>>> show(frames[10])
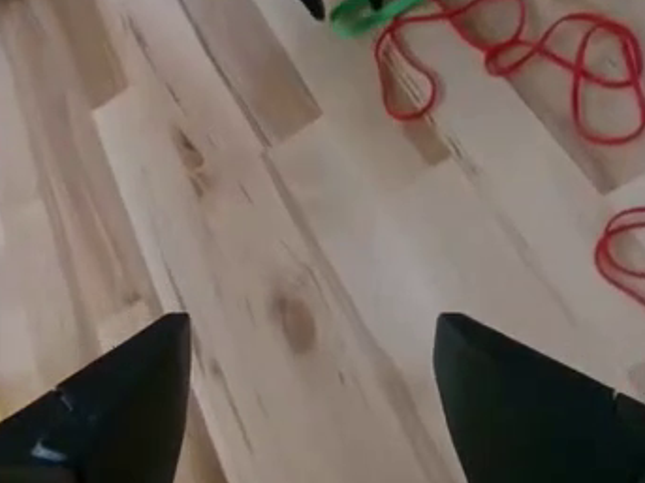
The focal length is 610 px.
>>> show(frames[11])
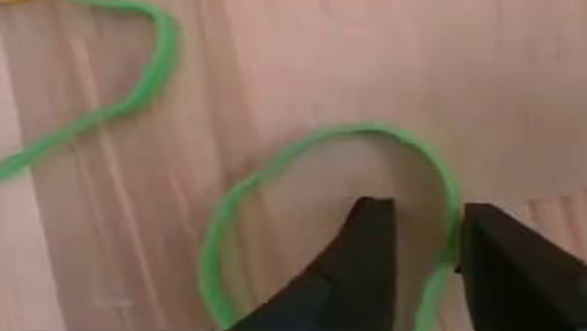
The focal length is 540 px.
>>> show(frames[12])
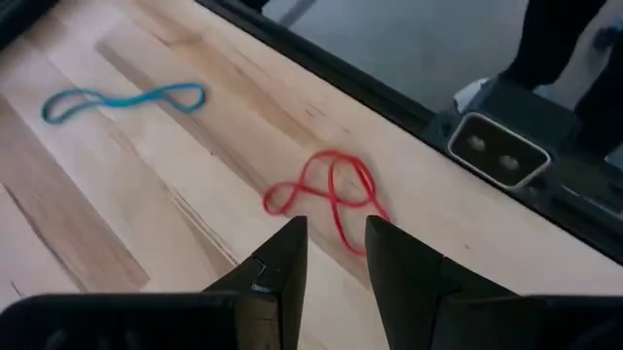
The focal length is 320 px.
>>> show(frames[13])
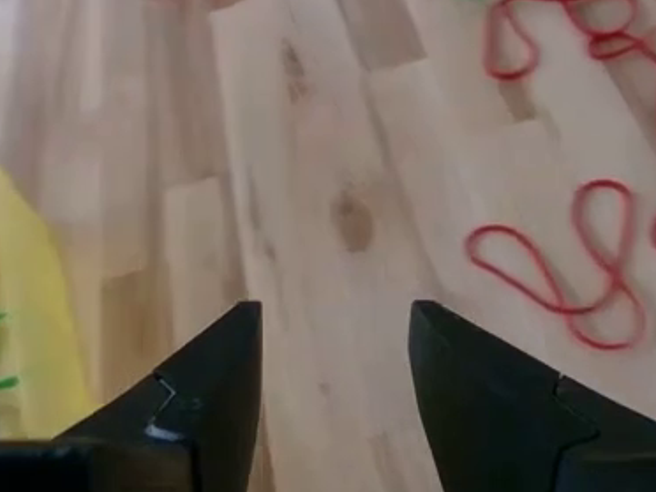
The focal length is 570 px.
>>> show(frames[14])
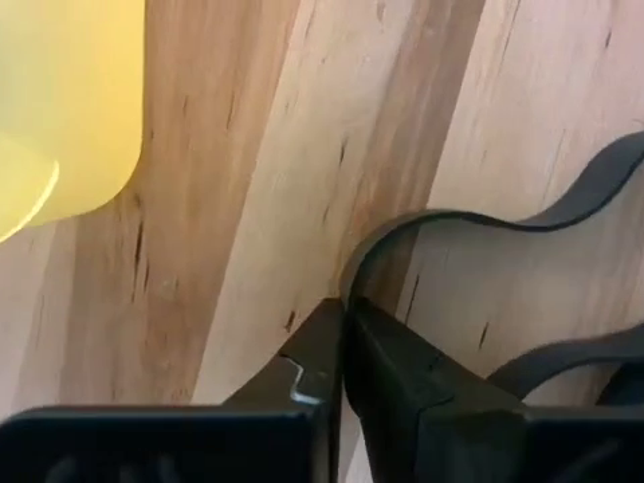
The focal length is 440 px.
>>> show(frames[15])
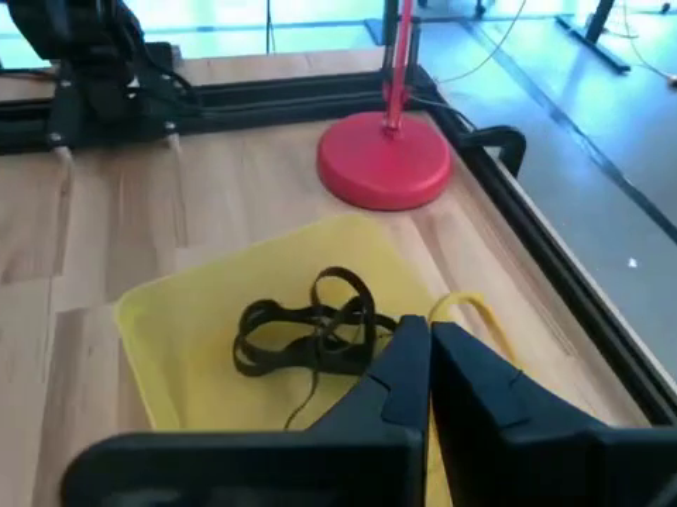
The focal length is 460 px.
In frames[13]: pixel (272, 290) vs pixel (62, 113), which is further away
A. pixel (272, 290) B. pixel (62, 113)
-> B. pixel (62, 113)
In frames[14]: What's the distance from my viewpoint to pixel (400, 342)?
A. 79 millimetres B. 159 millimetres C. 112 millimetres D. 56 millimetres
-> A. 79 millimetres
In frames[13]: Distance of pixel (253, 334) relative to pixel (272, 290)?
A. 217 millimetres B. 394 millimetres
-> A. 217 millimetres
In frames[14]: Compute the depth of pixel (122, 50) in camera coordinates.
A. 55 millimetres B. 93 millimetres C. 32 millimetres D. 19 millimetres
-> B. 93 millimetres
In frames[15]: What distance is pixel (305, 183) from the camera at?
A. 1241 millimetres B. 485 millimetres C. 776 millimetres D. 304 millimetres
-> B. 485 millimetres
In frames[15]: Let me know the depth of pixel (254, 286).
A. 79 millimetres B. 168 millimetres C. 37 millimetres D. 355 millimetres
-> D. 355 millimetres
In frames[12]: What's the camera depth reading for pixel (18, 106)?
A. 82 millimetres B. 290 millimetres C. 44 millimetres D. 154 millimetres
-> B. 290 millimetres
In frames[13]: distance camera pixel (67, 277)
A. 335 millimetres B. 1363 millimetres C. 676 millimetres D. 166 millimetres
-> A. 335 millimetres
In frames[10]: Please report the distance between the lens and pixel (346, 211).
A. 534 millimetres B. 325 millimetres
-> B. 325 millimetres
